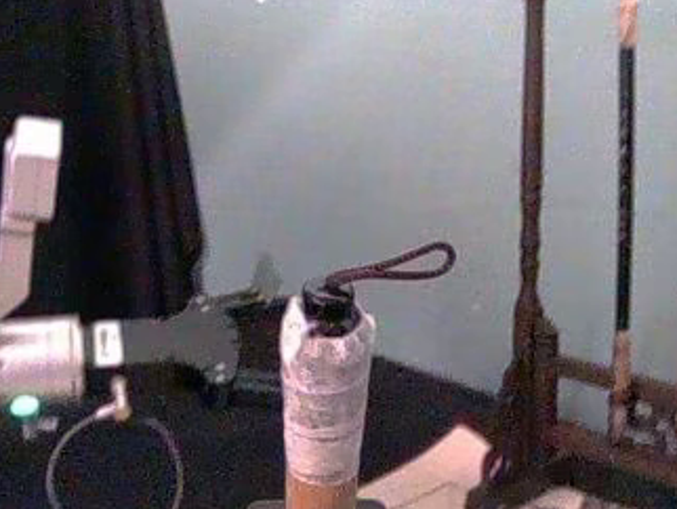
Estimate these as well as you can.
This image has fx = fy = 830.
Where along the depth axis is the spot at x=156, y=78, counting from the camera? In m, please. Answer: The spot at x=156, y=78 is at a depth of 1.076 m.
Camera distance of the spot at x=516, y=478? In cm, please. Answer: The depth of the spot at x=516, y=478 is 54.5 cm.
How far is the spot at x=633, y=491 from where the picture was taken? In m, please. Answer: The estimated depth of the spot at x=633, y=491 from the camera is 0.566 m.
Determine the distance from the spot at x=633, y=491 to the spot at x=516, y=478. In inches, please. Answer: Straight-line distance, the spot at x=633, y=491 to the spot at x=516, y=478: 3.4 in.
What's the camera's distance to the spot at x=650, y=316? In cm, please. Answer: Relative to the camera, the spot at x=650, y=316 sits at a depth of 61.4 cm.
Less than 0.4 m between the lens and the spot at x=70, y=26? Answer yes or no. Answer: no
